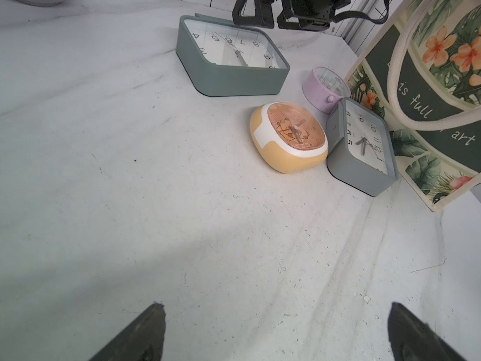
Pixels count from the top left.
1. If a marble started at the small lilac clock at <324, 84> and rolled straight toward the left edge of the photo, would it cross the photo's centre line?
yes
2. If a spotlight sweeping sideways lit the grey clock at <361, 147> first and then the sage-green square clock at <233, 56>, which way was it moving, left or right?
left
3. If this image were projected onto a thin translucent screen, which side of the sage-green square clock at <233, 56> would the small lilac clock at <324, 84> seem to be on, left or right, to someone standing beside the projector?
right
